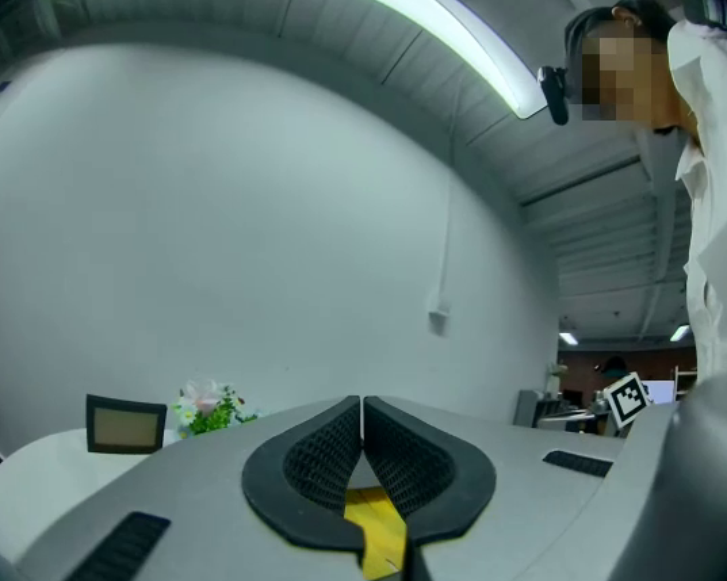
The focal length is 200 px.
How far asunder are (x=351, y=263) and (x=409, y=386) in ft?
1.68

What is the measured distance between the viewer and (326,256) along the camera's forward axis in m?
0.65

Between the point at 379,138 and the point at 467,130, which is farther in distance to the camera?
the point at 467,130

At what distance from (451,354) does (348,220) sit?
0.71 meters

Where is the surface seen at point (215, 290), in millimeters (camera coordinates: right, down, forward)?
(-406, -2, 487)

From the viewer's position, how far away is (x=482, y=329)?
38.74 inches

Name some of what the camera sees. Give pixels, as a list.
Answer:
- yellow-lined open drawer (374, 531)

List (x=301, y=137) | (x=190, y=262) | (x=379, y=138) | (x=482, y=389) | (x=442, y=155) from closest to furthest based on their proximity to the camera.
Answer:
(x=190, y=262)
(x=301, y=137)
(x=379, y=138)
(x=482, y=389)
(x=442, y=155)

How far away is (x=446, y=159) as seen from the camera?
3.453 feet

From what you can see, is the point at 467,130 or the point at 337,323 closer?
the point at 337,323

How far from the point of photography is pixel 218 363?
18.20 inches

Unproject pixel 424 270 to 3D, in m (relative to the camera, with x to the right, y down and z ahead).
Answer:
(0.254, -0.085, 0.837)

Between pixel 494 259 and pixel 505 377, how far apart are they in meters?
0.72

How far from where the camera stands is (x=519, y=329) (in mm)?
1194

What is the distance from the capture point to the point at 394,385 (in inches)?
27.69

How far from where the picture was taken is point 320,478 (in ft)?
0.21

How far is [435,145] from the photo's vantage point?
1032mm

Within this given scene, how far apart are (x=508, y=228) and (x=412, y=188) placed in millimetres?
919
